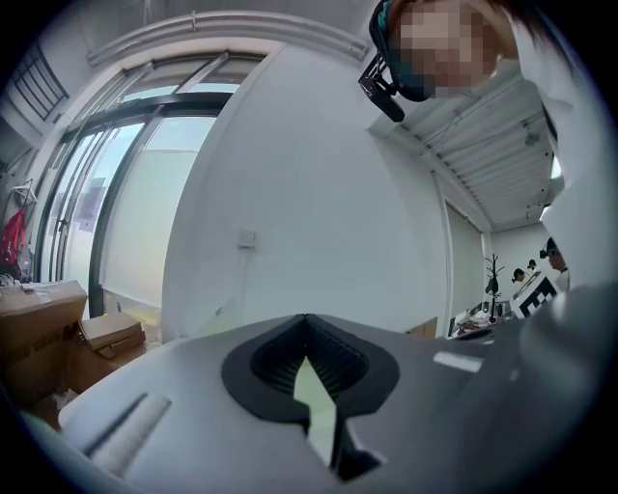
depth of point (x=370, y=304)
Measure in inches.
31.0 in.
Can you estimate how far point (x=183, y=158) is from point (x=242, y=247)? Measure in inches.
42.1 in.
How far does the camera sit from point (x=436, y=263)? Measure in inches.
44.2 in.
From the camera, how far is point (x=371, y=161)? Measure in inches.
39.7 in.
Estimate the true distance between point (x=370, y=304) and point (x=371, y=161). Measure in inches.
41.4 in.
